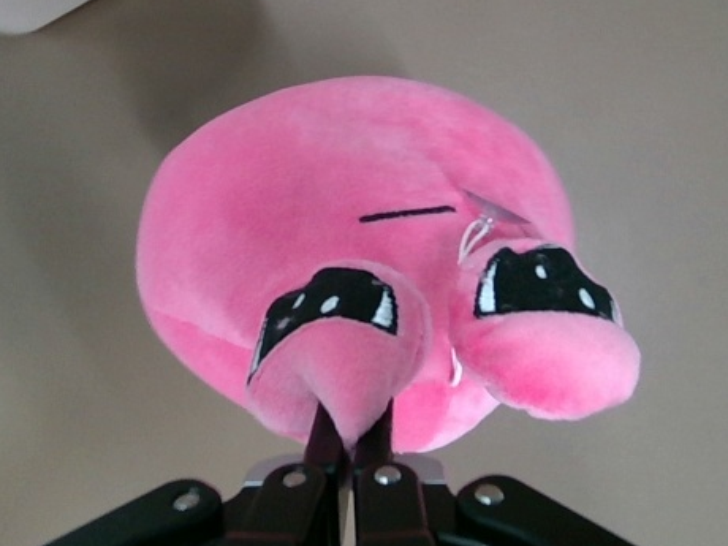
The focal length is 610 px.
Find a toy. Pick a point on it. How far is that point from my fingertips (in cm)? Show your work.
Where the fingertips would meet: at (356, 428), depth: about 16.4 cm
Toy: at (355, 246), depth: about 21.7 cm
Ahead = object depth - fingertip depth = 21.7 - 16.4 = 5.3 cm
Right of the fingertips: about -0.4 cm
Down from the fingertips: about -4.5 cm
Total distance = sqrt(ahead^2 + right^2 + down^2) = sqrt(5.3^2 + (-0.4)^2 + (-4.5)^2) = 7.0 cm
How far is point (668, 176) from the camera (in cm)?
48.4
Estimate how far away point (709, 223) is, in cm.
48.7
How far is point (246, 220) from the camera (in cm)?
23.1
